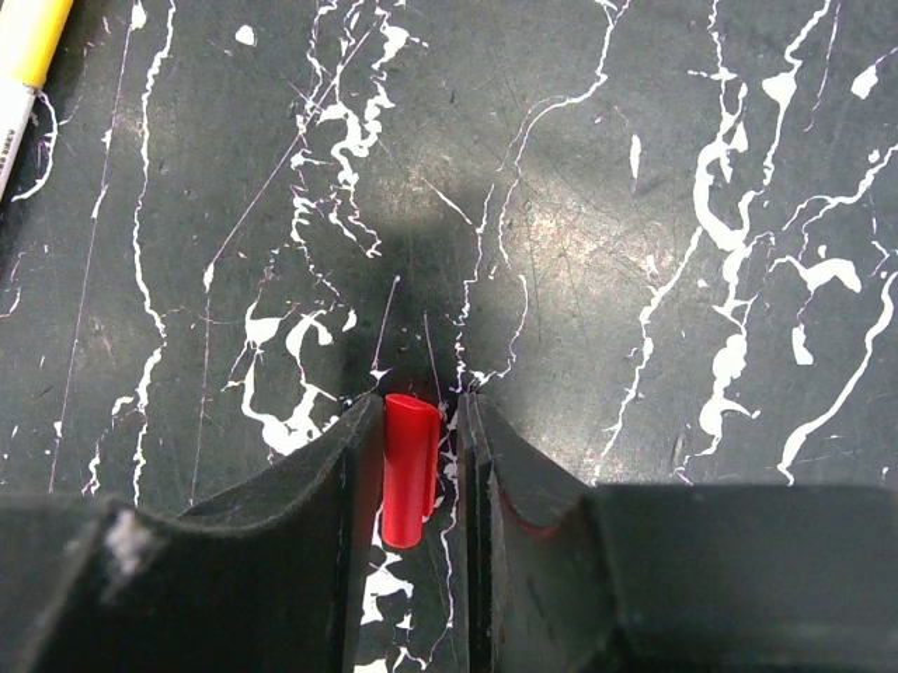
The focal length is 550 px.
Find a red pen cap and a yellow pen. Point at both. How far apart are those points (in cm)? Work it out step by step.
Red pen cap: at (413, 419), depth ~ 14.5 cm
Yellow pen: at (32, 24), depth ~ 12.7 cm
Gap in the image plane ~ 12.9 cm
Depth gap = 14.5 - 12.7 = 1.8 cm
Total distance = sqrt(gap in the image plane**2 + depth gap**2) = sqrt(12.9**2 + 1.8**2) = 13.0 cm
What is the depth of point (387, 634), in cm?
16.5
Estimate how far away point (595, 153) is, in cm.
14.0
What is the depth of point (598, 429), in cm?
15.3
